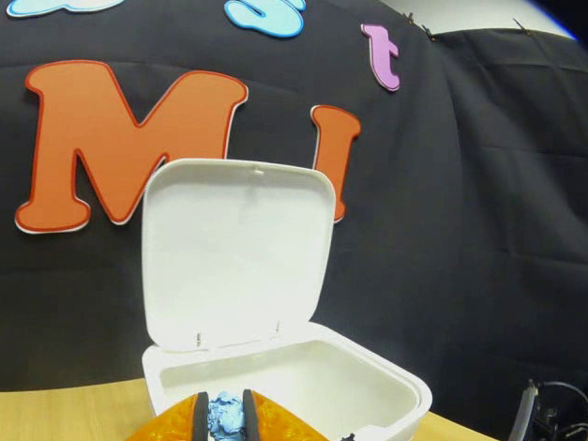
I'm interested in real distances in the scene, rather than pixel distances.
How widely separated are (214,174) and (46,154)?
298mm

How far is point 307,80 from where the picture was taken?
568 mm

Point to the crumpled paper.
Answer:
(225,422)

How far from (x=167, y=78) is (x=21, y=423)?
2.474ft

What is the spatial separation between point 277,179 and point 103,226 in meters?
0.31

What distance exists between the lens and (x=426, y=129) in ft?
2.48

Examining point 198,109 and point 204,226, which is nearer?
point 204,226

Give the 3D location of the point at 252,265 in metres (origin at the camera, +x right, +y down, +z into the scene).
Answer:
(-0.039, 0.048, 0.279)

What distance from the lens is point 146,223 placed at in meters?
0.22

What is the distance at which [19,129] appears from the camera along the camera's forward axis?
27.7cm

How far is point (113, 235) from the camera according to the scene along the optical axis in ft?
1.35

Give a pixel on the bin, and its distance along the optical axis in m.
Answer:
(373, 410), 0.232 m

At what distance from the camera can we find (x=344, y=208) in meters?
0.68

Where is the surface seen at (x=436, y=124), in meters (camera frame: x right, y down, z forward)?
(0.411, -0.313, 0.739)

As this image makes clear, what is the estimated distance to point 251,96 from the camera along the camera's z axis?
1.660 ft

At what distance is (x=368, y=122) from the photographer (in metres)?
0.68

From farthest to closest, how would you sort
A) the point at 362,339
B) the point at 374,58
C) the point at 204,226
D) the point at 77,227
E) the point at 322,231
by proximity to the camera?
1. the point at 362,339
2. the point at 374,58
3. the point at 77,227
4. the point at 322,231
5. the point at 204,226

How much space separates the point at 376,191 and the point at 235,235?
0.54 metres

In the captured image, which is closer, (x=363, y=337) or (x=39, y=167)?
(x=39, y=167)
